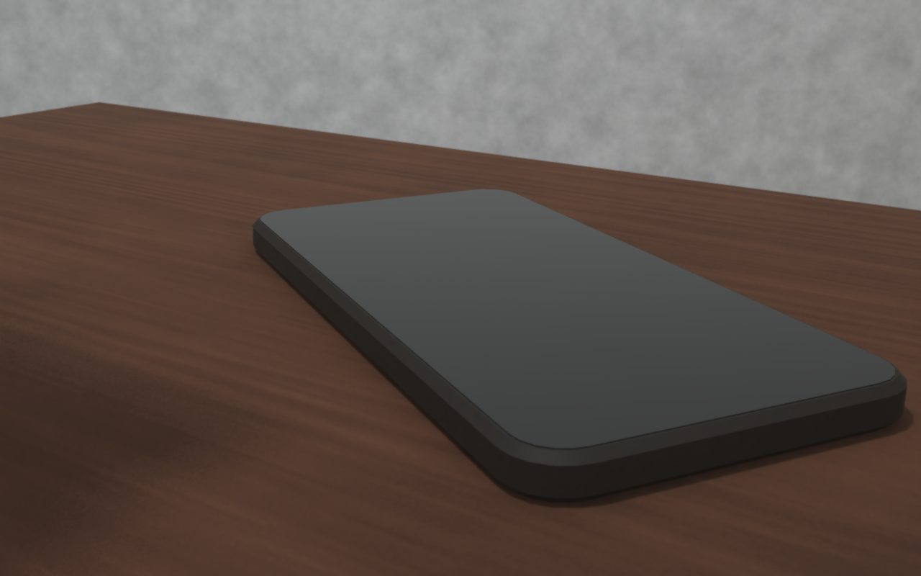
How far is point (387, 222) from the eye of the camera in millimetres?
273

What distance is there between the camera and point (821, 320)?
9.07 inches

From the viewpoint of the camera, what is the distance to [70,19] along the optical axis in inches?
89.08

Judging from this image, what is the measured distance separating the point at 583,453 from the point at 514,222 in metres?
0.124

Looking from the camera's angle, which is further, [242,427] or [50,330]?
[50,330]

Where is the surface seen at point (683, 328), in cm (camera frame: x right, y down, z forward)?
(4.0, 0.7, 20.1)

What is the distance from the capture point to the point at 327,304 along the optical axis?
22.6 centimetres

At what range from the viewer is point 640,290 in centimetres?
22.2

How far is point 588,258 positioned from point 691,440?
0.285 feet

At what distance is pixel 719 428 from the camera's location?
0.164 metres

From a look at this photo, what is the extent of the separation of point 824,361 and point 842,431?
0.053 feet

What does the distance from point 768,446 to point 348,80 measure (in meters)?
2.144

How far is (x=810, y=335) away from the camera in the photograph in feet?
0.649

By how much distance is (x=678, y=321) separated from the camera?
20.5cm

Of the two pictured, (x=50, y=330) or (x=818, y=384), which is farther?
(x=50, y=330)

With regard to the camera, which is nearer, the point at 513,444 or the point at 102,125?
the point at 513,444

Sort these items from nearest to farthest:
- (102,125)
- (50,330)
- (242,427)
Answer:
(242,427) < (50,330) < (102,125)

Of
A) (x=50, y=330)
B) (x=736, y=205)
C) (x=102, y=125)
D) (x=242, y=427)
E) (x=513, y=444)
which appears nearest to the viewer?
(x=513, y=444)

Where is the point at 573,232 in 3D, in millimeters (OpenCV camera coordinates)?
(27, -13, 264)

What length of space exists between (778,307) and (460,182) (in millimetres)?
139

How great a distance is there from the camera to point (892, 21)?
2.119 meters

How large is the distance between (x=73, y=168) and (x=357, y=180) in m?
0.098

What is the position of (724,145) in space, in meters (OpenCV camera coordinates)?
(0.525, -0.283, 2.220)
